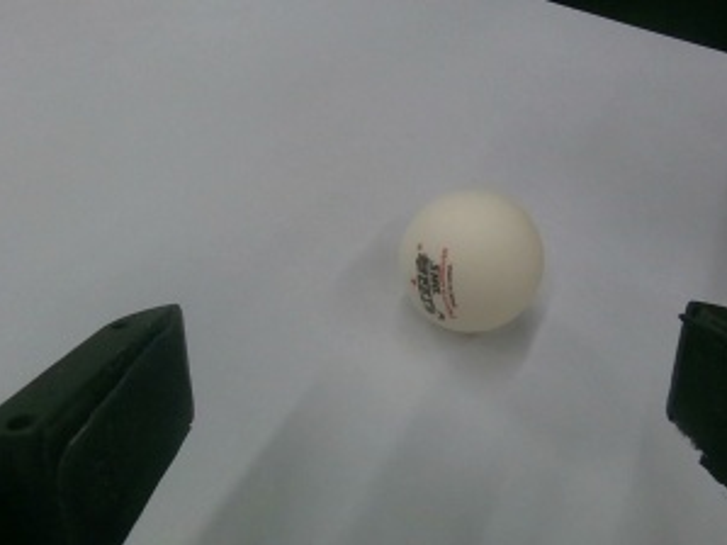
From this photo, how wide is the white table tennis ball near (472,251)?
1.5 in
